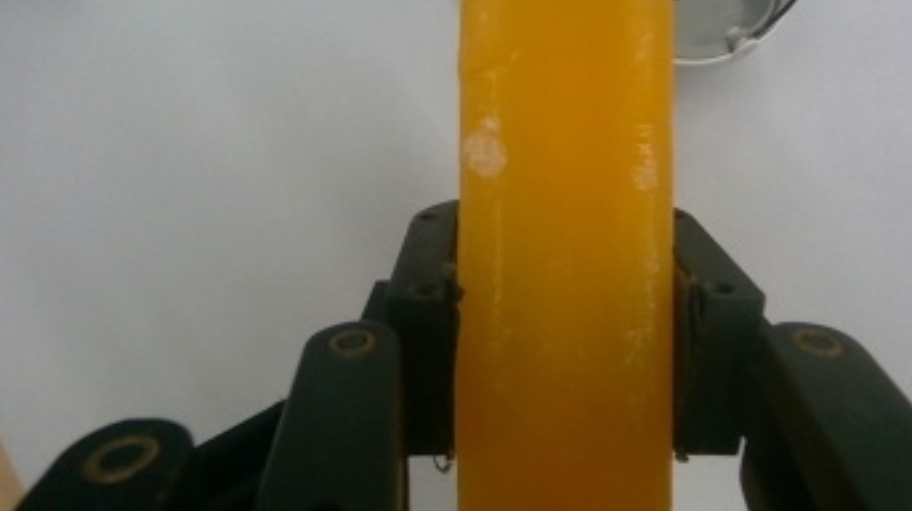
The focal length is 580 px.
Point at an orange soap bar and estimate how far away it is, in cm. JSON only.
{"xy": [565, 230], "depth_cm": 8.1}
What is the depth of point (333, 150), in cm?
22.8
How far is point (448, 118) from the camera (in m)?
0.23
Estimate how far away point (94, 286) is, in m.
0.21
